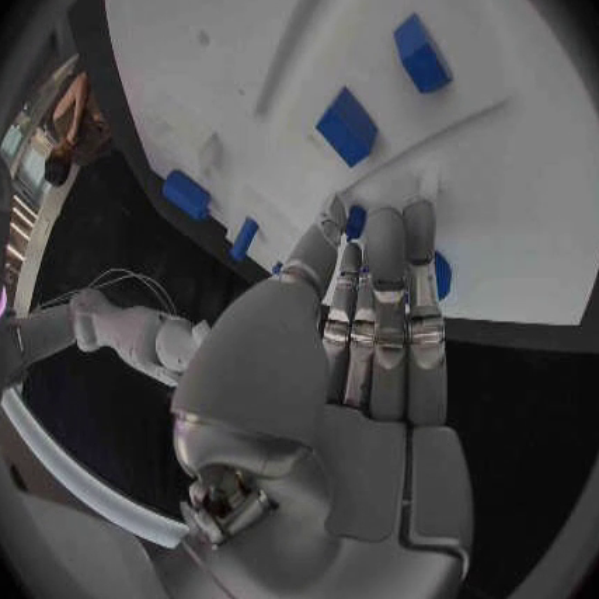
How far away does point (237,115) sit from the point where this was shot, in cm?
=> Approximately 9.6 cm.
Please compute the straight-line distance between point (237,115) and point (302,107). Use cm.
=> Approximately 5.3 cm.
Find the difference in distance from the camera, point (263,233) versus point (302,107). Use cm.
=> Approximately 13.1 cm.
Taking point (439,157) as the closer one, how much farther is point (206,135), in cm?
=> Approximately 5.3 cm.
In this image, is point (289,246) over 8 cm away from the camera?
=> Yes.
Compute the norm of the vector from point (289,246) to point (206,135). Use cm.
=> Approximately 12.1 cm.
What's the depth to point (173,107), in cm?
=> Approximately 9.7 cm.
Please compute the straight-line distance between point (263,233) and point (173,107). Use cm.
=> Approximately 13.5 cm.
